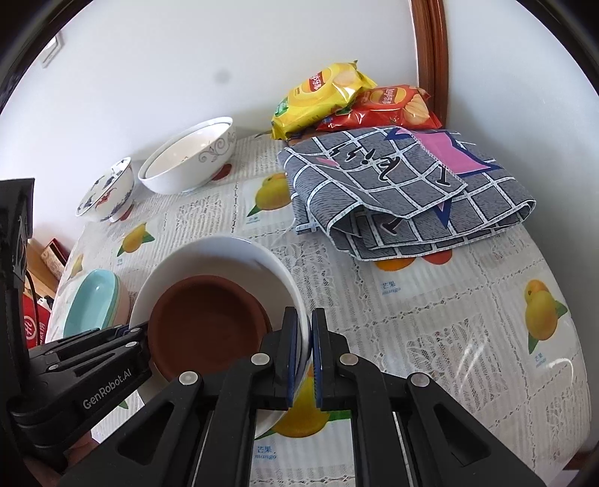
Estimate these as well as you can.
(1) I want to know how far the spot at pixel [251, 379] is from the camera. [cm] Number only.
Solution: 6.6
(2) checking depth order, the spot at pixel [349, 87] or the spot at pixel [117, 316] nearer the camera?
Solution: spot at pixel [117, 316]
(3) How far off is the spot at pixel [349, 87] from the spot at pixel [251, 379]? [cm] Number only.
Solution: 35.2
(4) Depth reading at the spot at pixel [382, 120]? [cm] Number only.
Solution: 29.3
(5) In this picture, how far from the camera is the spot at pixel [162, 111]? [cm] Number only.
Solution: 35.8
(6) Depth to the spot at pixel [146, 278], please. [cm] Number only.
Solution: 25.6
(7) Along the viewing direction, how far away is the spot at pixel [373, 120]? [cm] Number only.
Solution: 30.1
